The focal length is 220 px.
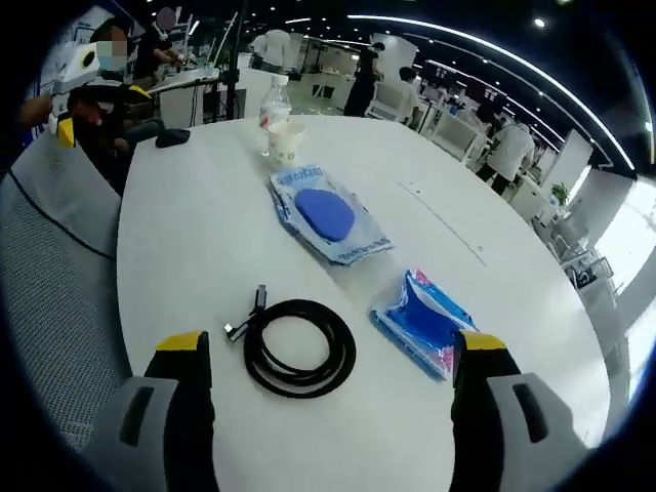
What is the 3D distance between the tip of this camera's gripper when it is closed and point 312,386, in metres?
0.10

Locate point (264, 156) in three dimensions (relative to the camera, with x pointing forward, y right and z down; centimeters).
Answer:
(42.2, -14.2, -18.5)

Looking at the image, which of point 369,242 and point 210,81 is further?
point 210,81

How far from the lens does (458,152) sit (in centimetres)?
172.2

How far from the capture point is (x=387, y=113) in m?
2.35

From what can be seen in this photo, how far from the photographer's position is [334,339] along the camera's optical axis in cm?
20.4

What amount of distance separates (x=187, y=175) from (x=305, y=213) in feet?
0.81

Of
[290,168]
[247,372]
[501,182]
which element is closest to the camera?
[247,372]

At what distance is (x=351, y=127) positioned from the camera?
69.4 centimetres

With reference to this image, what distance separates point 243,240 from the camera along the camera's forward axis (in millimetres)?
265

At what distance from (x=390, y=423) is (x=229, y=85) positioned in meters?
1.07

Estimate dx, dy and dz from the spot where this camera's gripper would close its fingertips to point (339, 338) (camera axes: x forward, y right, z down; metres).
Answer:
(0.077, -0.003, 0.043)

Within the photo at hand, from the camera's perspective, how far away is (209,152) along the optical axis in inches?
15.51

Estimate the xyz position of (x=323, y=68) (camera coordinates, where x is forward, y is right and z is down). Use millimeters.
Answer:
(3905, -189, -4160)

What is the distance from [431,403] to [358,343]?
0.12 m

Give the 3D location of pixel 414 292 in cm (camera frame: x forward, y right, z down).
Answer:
(22.0, 9.1, 5.5)

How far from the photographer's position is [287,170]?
1.161ft

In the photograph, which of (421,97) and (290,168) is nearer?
(290,168)

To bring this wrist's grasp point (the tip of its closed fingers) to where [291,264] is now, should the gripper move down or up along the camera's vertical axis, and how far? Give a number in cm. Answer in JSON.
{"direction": "up", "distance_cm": 2.8}

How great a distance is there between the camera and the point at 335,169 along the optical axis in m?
0.44

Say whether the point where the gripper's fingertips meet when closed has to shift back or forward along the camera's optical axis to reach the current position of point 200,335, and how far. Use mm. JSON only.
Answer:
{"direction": "back", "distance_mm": 37}

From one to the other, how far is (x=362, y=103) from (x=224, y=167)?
318.9 cm

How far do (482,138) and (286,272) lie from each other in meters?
2.15

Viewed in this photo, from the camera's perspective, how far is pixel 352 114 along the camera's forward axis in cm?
299.6

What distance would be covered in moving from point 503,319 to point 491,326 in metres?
0.05

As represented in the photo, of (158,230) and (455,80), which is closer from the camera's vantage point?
(158,230)

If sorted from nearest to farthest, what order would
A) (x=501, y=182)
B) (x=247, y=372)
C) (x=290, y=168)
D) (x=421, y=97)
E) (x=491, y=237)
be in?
(x=247, y=372) → (x=290, y=168) → (x=491, y=237) → (x=501, y=182) → (x=421, y=97)
